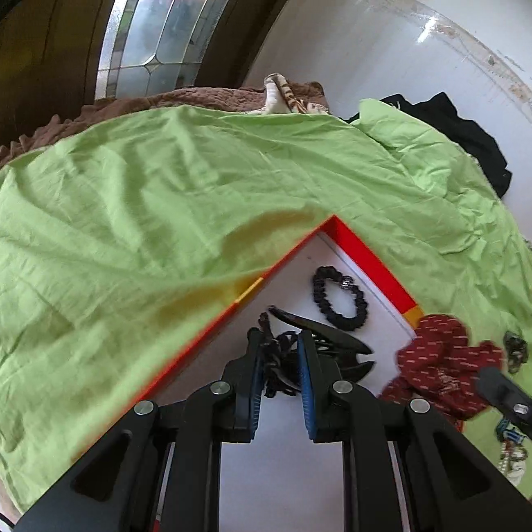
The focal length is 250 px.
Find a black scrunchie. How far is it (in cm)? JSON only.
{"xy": [325, 272], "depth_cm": 21.2}
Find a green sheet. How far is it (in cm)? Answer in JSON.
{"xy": [98, 252], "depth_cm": 13.2}
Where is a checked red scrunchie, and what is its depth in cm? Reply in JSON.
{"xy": [439, 368], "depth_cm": 12.8}
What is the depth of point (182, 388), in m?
0.123
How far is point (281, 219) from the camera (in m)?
0.221
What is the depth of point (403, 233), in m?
0.366
